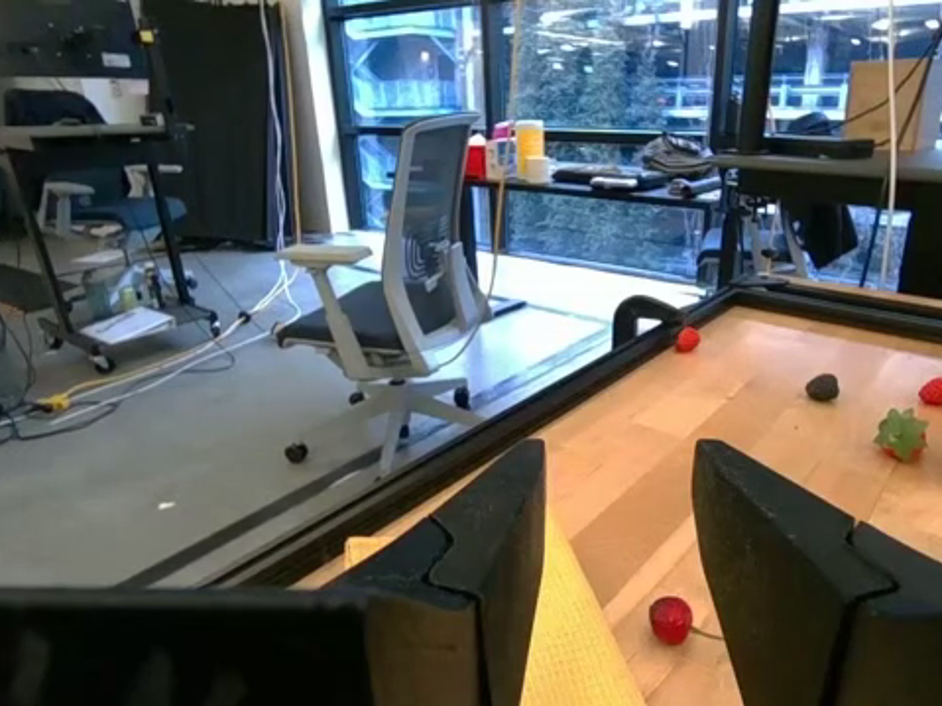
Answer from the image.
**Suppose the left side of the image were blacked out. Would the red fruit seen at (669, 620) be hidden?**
no

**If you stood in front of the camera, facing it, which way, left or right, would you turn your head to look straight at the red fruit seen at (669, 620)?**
left

